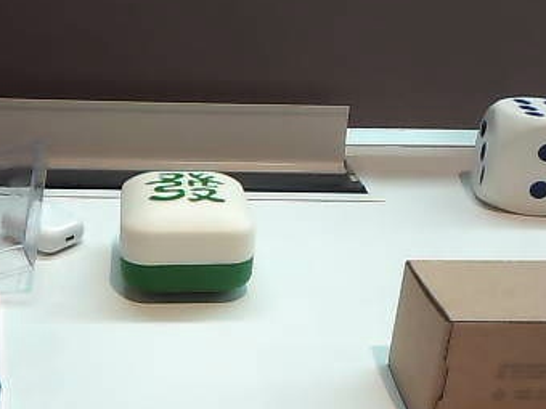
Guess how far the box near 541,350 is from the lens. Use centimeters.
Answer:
Approximately 35.2 cm.
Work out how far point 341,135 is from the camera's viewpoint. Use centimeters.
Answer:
Somewhere near 73.3 cm.
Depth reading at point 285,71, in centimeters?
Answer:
Its depth is about 73.9 cm.
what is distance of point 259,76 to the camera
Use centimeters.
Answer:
Roughly 73.7 cm.
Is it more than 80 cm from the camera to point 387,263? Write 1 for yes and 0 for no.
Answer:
0
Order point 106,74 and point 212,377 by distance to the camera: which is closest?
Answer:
Point 212,377 is closest.
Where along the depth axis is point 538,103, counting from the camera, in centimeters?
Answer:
About 66.5 cm from the camera.
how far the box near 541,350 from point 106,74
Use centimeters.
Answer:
Roughly 50.1 cm.
